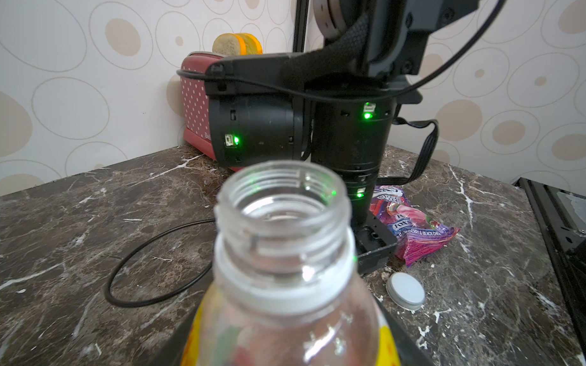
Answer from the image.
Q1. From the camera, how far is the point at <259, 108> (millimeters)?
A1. 129

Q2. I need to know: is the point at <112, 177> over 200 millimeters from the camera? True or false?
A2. True.

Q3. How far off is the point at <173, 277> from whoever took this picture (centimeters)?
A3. 24.6

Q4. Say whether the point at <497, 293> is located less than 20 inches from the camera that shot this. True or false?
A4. True.

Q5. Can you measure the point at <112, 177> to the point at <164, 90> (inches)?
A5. 8.8

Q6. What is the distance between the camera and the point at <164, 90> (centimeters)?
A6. 49.7

